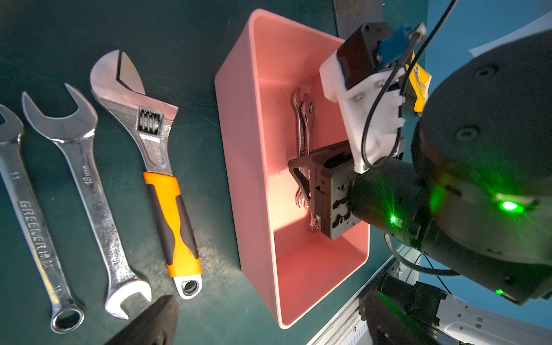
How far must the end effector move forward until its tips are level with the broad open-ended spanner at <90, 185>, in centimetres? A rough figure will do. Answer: Approximately 6 cm.
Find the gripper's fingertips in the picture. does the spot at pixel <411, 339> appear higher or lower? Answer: The spot at pixel <411, 339> is lower in the picture.
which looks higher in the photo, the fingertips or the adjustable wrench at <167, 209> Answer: The adjustable wrench at <167, 209> is higher in the photo.
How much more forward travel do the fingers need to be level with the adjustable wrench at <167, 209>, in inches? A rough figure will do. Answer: Looks like 3 in.
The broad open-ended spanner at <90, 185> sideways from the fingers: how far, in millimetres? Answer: 135 mm to the left or so.
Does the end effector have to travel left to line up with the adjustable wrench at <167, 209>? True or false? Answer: true
